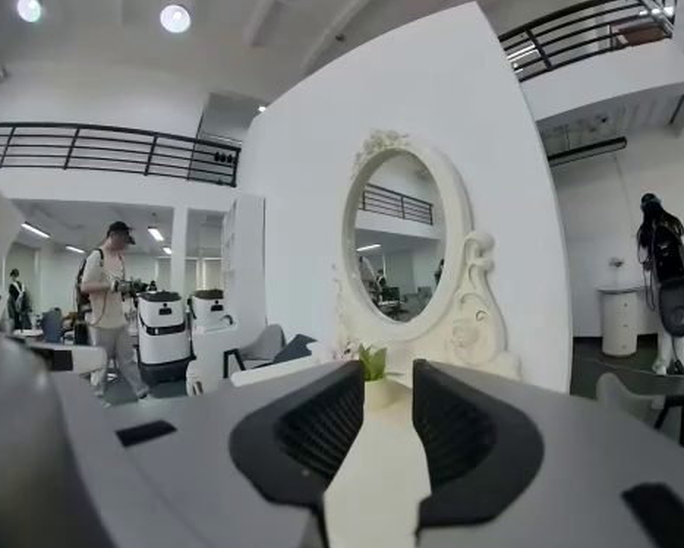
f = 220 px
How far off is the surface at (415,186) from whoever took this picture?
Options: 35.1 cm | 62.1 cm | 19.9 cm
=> 62.1 cm
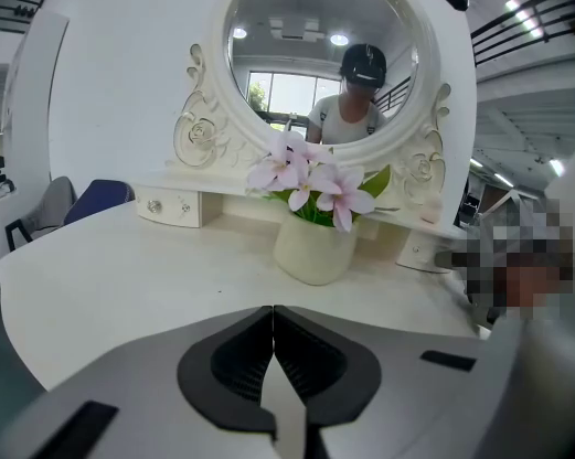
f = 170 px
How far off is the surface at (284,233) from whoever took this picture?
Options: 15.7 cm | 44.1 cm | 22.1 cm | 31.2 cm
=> 22.1 cm
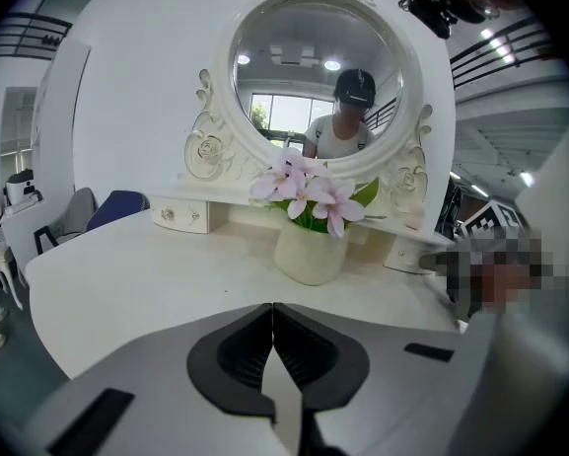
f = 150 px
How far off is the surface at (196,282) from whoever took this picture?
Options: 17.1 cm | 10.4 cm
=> 17.1 cm
